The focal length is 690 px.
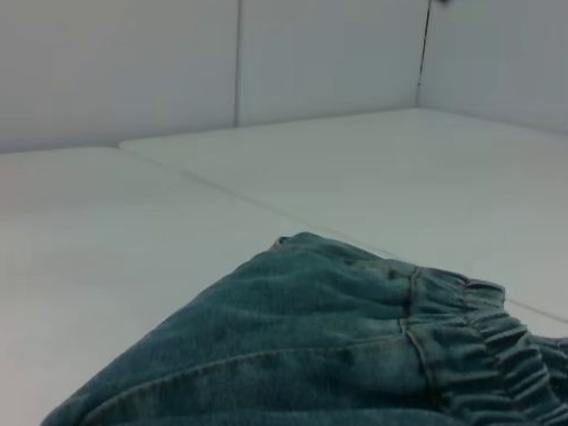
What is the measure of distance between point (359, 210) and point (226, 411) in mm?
405

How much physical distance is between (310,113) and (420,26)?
0.263m

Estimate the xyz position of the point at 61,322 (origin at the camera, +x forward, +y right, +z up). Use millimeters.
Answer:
(388, -125, -61)

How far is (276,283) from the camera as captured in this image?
1.069ft

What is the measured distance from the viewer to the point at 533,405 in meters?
0.261

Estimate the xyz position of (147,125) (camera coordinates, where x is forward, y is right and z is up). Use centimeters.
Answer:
(86.5, -17.0, 10.9)

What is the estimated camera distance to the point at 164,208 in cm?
60.0

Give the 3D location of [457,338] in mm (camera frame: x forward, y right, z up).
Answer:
(283, 71, -51)

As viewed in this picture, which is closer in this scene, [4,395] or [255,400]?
[255,400]

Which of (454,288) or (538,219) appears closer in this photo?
(454,288)

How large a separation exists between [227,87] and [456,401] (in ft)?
2.367

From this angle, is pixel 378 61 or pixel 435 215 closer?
pixel 435 215

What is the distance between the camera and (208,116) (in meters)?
0.924

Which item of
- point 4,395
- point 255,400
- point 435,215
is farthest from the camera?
point 435,215

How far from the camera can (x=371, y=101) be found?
113.4cm

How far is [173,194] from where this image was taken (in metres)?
0.644

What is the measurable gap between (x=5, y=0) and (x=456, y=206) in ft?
1.623

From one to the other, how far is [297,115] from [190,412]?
2.662ft

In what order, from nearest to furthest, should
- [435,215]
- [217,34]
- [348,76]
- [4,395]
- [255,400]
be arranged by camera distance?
[255,400], [4,395], [435,215], [217,34], [348,76]

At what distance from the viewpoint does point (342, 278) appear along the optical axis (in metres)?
0.332

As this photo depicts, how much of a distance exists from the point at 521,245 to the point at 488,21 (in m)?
0.648

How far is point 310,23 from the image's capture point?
99.2cm

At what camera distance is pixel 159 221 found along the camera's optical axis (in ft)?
1.854
